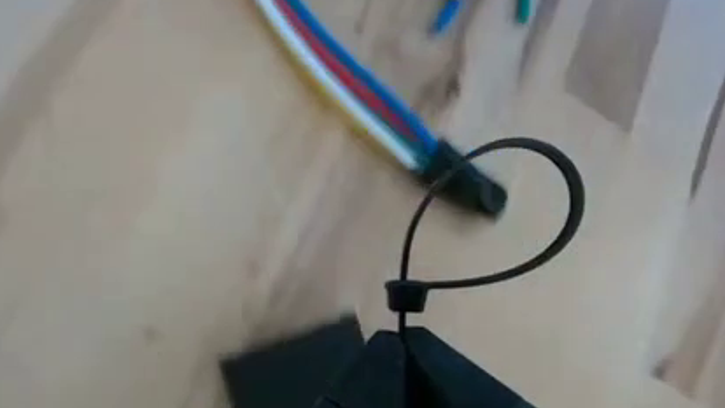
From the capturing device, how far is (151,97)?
195 millimetres

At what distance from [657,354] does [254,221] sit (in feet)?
0.655

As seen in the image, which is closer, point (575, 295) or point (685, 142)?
point (575, 295)

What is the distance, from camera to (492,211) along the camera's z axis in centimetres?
24.0

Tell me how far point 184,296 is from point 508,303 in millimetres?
133

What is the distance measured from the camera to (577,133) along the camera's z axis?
0.902ft

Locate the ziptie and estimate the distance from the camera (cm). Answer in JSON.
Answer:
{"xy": [577, 209], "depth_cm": 26.1}

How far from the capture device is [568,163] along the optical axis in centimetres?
26.9

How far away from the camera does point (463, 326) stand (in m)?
0.227

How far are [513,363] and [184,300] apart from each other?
0.445ft

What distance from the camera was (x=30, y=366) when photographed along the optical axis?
0.522 feet

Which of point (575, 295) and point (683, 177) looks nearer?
point (575, 295)

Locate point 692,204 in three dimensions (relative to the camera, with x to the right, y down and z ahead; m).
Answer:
(0.168, 0.000, 0.298)

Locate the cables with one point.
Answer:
(326, 53)

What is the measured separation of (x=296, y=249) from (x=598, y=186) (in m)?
0.153

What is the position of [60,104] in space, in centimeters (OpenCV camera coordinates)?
(-9.9, -3.3, 18.2)

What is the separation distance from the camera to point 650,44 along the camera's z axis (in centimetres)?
30.5

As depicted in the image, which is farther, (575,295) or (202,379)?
(575,295)

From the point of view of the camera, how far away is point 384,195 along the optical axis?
0.226 metres
